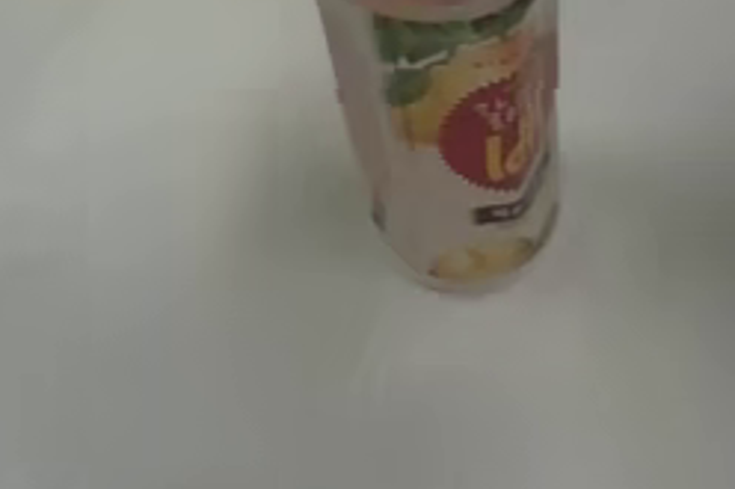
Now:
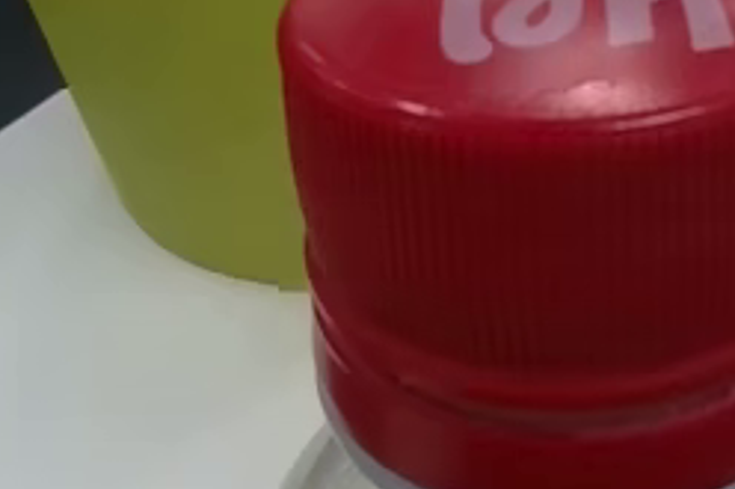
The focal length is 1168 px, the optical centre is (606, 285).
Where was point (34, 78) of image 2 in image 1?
out of view
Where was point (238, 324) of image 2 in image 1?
out of view
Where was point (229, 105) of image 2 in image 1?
out of view
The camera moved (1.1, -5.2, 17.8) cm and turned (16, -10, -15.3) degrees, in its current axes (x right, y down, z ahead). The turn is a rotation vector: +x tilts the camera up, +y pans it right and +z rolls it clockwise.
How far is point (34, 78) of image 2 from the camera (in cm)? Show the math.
In image 1: out of view, so can't triangulate
Depth by eye ≈ 173.8 cm
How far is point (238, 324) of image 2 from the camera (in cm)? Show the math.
In image 1: out of view, so can't triangulate
Depth by eye ≈ 36.2 cm
